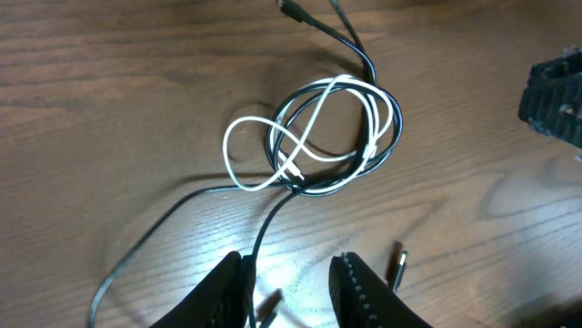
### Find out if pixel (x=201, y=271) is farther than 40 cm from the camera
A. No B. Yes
A

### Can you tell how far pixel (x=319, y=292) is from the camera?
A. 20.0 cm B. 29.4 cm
B

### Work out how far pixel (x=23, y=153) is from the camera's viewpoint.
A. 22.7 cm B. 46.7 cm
A

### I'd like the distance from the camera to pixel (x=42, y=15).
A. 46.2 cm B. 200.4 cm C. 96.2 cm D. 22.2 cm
D

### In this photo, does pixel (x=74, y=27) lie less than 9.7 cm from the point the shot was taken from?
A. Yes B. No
B

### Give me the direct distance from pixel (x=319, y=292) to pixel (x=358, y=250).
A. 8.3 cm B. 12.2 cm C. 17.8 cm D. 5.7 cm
D

